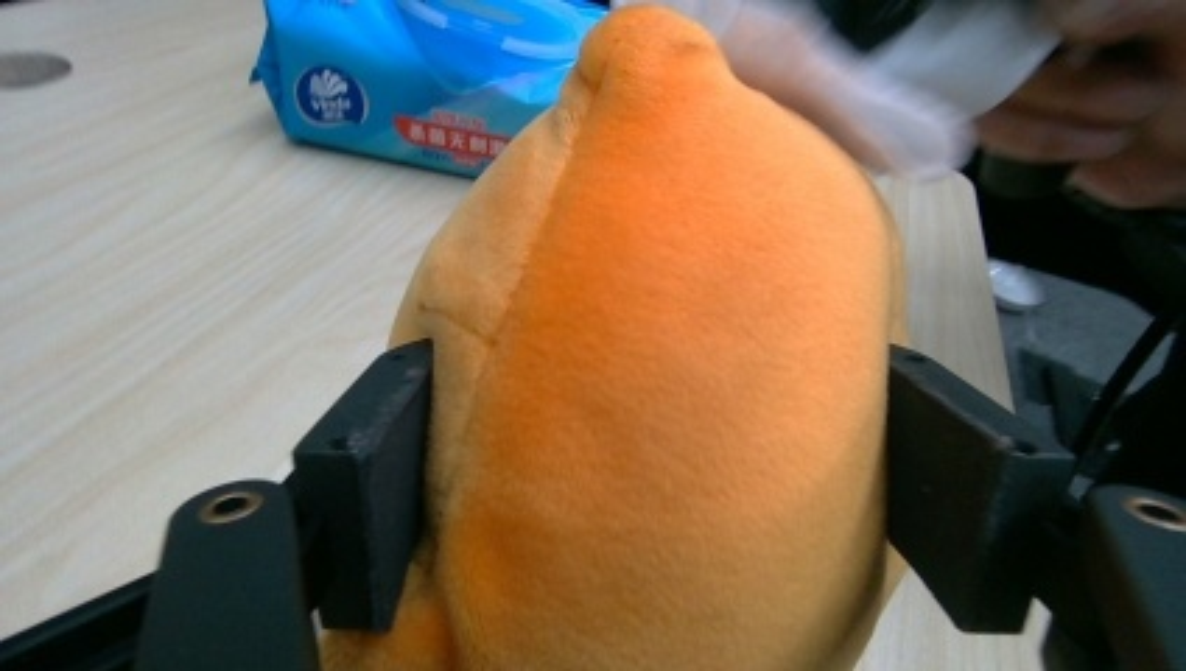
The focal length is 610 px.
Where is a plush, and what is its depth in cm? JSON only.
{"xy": [653, 300], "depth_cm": 7.3}
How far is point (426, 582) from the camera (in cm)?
7.7
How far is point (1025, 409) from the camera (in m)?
1.163
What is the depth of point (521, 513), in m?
0.072
